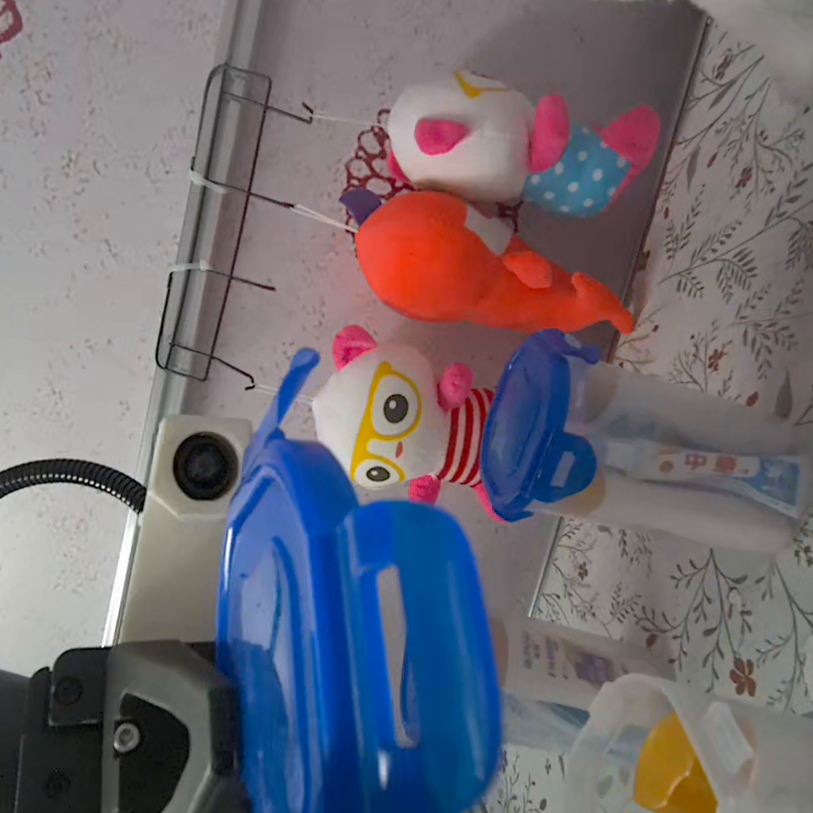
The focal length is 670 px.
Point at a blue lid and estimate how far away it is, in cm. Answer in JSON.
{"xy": [538, 463], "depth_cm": 30.5}
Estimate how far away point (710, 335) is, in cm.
43.4
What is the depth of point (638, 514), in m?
0.328
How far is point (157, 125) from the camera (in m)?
0.597
